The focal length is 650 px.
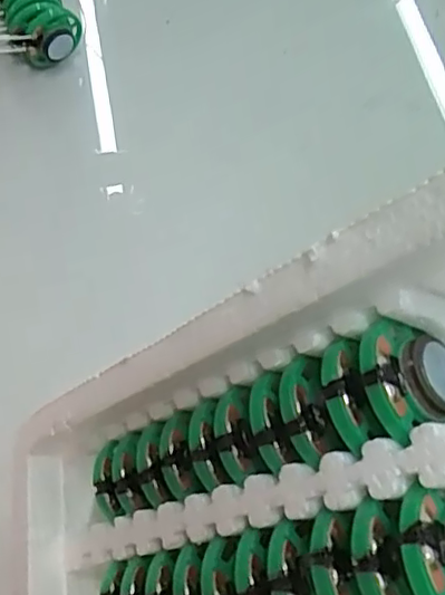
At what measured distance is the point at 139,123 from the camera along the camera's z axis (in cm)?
46.5

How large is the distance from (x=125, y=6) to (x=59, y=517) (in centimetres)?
28.1

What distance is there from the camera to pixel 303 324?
0.136 metres

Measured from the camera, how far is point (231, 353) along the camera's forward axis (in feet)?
0.482

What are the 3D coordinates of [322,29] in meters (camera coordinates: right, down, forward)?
(0.066, -0.176, 0.427)

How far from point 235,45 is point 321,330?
0.327 metres

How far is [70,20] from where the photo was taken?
283 mm

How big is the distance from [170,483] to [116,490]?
0.021m

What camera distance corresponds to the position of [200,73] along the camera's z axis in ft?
1.421

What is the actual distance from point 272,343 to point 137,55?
31.4 centimetres

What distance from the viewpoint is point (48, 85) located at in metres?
0.310

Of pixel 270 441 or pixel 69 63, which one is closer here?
pixel 270 441

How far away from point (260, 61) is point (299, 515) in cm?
36.6

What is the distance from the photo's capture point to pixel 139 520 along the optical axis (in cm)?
17.2

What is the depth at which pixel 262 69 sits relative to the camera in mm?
445

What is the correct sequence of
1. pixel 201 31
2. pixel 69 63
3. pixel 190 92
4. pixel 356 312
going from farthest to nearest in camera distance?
pixel 190 92, pixel 201 31, pixel 69 63, pixel 356 312

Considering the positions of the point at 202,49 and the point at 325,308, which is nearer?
the point at 325,308

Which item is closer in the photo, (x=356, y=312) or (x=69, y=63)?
(x=356, y=312)

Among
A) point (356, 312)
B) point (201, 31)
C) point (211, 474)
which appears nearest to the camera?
point (356, 312)

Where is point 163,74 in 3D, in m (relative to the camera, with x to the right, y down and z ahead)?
(-0.039, -0.148, 0.428)

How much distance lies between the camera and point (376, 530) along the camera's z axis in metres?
0.120

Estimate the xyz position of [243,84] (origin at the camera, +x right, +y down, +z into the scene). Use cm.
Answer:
(1.5, -14.9, 45.2)
